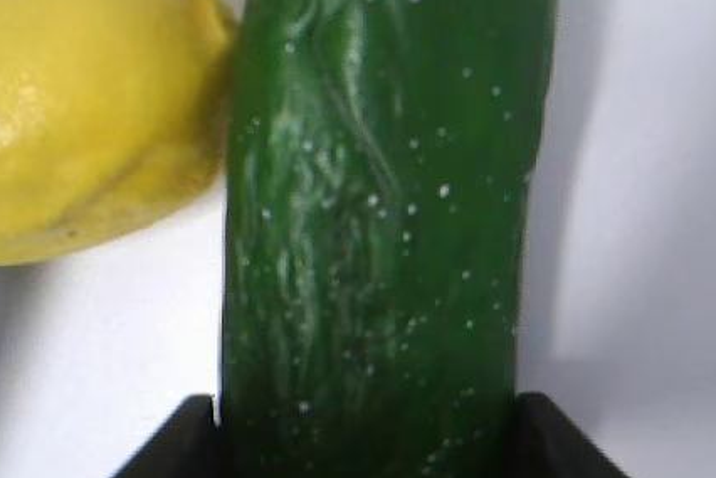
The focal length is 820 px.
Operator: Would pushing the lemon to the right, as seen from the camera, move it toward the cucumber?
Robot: Yes
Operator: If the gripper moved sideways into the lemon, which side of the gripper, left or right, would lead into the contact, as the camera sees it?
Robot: Left
